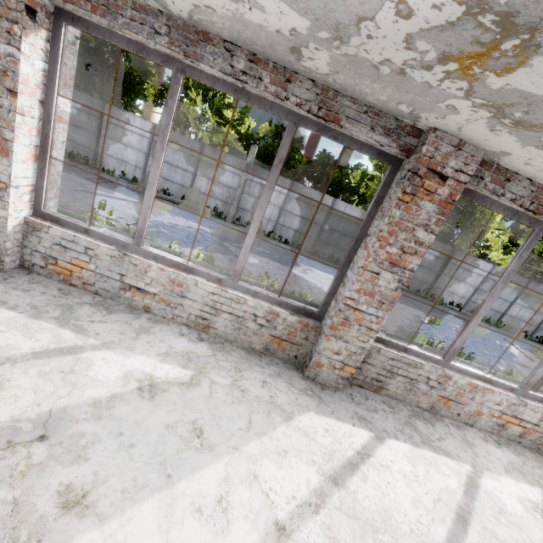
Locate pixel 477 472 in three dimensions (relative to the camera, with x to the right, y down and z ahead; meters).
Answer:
(2.44, 2.38, 3.22)

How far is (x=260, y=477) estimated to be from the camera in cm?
221

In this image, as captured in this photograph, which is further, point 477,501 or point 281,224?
point 281,224

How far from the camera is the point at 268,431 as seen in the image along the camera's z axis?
104 inches

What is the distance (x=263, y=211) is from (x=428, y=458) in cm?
345

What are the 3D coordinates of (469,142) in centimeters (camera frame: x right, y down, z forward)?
(196, -127, 269)

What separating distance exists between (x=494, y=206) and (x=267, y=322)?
9.99 feet

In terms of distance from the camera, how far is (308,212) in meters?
17.5

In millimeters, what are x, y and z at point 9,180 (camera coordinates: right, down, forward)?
(-2815, -981, 2920)

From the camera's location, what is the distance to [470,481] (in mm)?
3043

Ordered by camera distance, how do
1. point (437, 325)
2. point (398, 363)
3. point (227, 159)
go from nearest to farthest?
1. point (398, 363)
2. point (437, 325)
3. point (227, 159)

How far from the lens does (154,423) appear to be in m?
2.29

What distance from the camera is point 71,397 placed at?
2.22 metres

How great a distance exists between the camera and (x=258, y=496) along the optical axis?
207 cm

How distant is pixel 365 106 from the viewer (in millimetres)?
2785

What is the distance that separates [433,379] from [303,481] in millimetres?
2516

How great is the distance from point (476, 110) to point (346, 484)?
10.8 ft

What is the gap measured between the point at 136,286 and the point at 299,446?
8.69 feet

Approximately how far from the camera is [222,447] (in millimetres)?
2320

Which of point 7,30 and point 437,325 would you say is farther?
point 437,325

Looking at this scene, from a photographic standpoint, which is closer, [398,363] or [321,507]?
[321,507]

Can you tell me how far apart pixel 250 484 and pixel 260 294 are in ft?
6.58

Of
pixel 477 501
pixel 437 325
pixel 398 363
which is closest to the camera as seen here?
pixel 477 501
